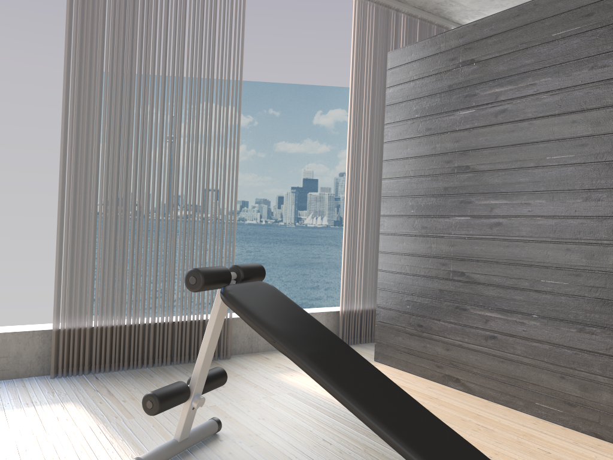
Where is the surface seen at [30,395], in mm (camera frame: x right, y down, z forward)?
(-1385, 832, 2668)

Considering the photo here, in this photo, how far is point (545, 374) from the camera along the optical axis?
264 centimetres

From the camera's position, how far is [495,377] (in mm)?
2878

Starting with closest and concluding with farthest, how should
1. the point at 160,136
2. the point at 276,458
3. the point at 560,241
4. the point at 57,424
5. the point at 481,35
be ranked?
the point at 276,458 → the point at 57,424 → the point at 560,241 → the point at 481,35 → the point at 160,136

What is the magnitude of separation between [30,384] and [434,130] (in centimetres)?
273

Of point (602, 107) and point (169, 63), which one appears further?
point (169, 63)

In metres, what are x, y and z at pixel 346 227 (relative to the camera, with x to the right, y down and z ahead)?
(0.32, -0.02, 4.17)

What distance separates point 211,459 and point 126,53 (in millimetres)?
2327

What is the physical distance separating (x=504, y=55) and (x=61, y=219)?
2617 millimetres

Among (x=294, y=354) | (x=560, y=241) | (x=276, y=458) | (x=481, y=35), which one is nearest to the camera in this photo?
(x=294, y=354)

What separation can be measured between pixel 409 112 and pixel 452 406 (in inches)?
72.3

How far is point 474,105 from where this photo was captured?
3.06 m

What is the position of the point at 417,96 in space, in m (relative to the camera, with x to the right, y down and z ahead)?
(0.72, -0.86, 3.43)

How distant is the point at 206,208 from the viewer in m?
3.45

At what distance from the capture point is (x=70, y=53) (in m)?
3.00

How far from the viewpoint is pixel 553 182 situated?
2.64 m

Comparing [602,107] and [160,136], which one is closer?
[602,107]

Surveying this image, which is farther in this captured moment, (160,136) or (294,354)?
(160,136)

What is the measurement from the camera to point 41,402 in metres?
2.58

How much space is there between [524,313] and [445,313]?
0.52m

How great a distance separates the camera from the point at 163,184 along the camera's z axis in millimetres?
3284

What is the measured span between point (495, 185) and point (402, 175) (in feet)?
2.41

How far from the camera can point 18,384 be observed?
2829mm
